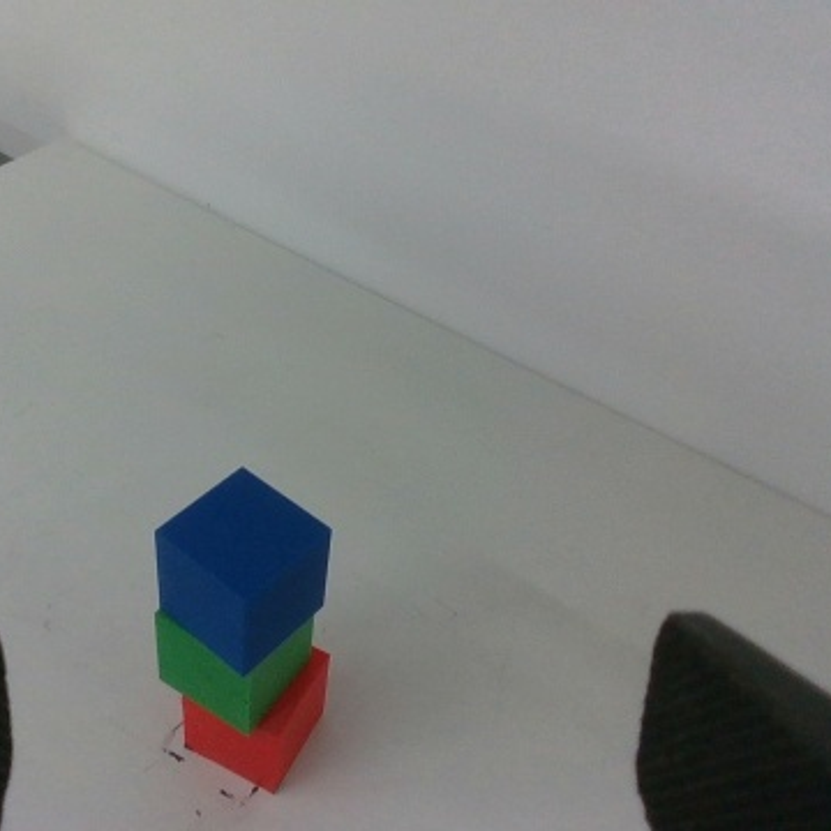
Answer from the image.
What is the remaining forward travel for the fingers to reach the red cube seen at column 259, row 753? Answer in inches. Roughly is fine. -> 11 in.
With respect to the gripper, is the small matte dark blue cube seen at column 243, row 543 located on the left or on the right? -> Left.
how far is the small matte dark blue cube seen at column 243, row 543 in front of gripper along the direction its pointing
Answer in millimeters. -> 255 mm.
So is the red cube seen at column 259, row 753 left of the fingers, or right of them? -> Left.
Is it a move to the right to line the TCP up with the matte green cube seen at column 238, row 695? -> No.
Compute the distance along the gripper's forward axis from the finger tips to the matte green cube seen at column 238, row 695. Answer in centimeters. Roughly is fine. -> 26 cm.
